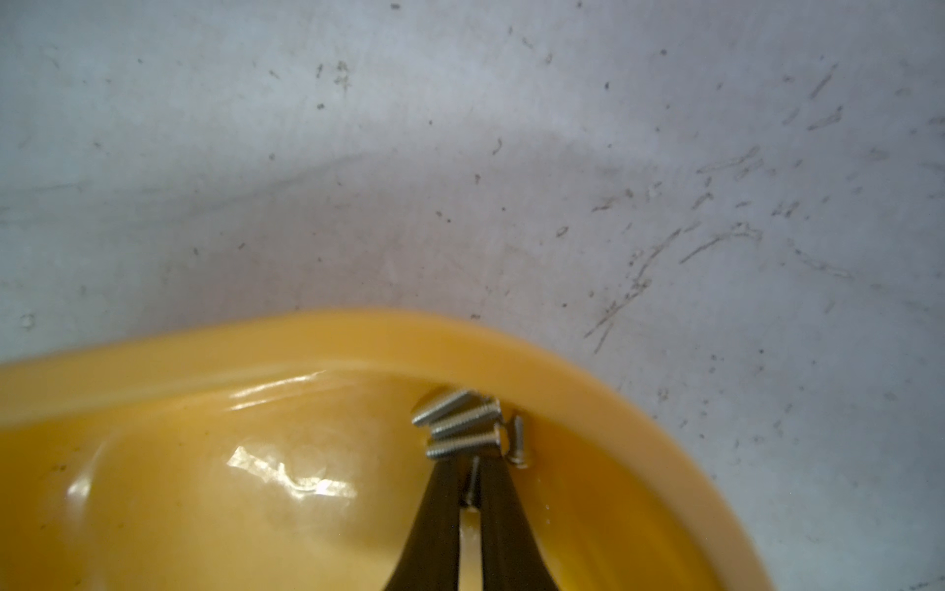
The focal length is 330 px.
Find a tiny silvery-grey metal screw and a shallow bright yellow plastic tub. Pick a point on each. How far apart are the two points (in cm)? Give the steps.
Tiny silvery-grey metal screw: at (454, 423), depth ≈ 9.7 cm
Shallow bright yellow plastic tub: at (214, 458), depth ≈ 9.6 cm
Gap across the image ≈ 7.0 cm
Depth gap = 9.7 − 9.6 = 0.1 cm
Straight-line distance = √(gap across the image² + depth gap²) = √(7.0² + 0.1²) = 7.0 cm
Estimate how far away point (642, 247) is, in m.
0.101
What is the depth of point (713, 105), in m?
0.100
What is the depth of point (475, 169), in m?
0.097
